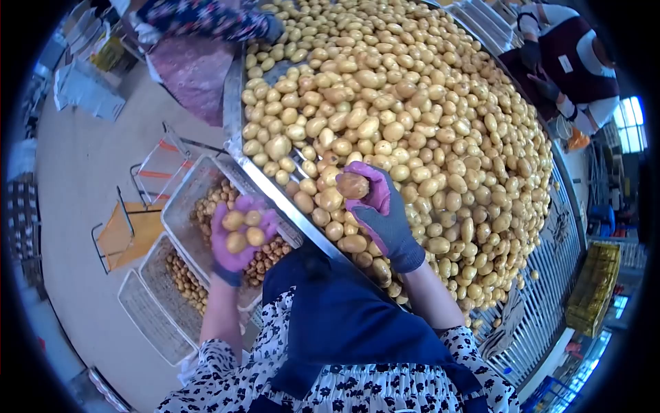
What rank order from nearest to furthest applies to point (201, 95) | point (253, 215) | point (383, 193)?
point (383, 193), point (253, 215), point (201, 95)

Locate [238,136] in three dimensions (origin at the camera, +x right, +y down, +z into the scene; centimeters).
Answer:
(-22.0, -15.5, 45.7)

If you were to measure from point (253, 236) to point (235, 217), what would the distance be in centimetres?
5.2

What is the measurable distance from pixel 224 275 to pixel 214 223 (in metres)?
0.100

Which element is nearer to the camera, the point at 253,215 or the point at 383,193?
the point at 383,193

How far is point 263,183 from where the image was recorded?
0.458m

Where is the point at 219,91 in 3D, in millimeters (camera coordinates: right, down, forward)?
(-317, -312, 487)

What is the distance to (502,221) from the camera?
363mm

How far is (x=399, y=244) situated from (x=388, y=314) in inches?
3.84

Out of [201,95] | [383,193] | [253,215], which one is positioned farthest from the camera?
[201,95]

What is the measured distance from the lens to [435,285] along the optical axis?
0.928 feet

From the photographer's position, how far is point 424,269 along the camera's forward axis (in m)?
0.284

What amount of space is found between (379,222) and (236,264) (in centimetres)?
27.7

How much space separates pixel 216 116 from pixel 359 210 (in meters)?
0.634

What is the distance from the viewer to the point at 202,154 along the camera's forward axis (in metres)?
0.686

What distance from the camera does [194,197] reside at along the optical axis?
825mm

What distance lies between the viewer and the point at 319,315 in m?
0.214

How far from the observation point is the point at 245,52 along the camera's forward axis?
49.4cm

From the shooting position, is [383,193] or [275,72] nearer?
[383,193]

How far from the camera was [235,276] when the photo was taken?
36.9cm

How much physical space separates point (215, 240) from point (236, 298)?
0.124 m

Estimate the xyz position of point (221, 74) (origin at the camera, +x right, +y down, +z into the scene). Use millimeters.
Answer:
(-301, -350, 457)

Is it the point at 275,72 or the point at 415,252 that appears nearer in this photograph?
the point at 415,252
